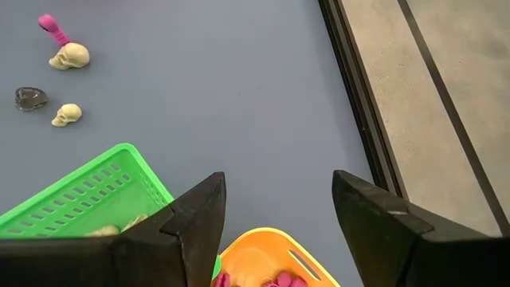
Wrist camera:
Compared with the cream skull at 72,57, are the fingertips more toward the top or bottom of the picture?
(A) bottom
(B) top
A
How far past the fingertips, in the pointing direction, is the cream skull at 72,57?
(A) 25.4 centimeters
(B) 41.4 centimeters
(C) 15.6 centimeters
C
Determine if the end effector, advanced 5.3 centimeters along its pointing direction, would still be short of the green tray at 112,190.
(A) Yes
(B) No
A
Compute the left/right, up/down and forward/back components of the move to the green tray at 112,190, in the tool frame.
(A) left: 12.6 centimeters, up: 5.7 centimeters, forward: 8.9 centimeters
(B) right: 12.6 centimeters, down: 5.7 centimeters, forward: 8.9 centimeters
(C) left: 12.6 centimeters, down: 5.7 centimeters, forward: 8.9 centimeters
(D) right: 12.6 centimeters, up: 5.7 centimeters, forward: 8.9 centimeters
C
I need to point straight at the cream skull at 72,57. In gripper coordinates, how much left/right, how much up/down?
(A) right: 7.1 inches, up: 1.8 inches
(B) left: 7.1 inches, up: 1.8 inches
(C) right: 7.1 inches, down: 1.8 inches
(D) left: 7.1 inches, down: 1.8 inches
B
